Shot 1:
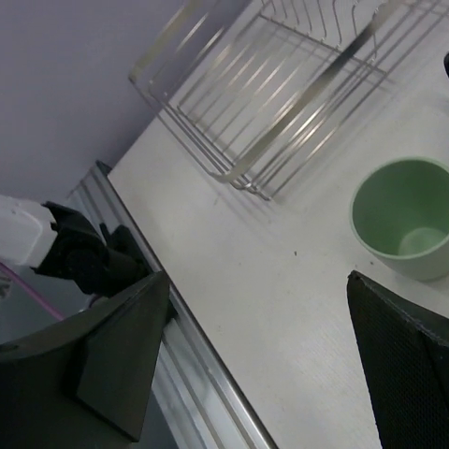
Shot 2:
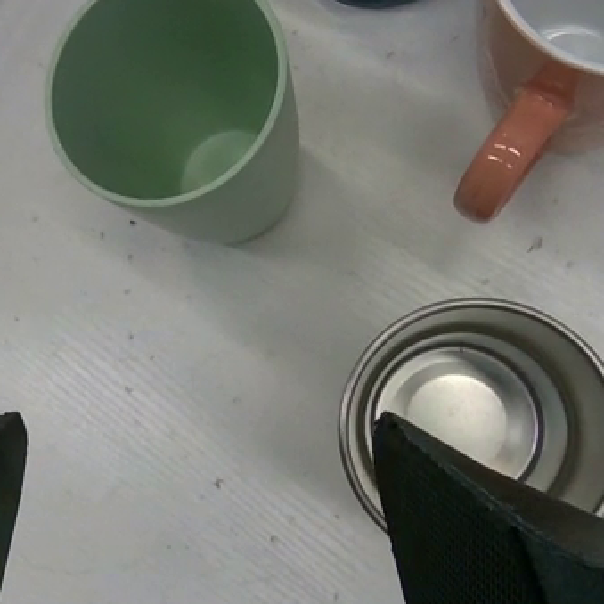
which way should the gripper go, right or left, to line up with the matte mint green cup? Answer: left
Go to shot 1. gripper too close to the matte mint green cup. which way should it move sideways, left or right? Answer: left
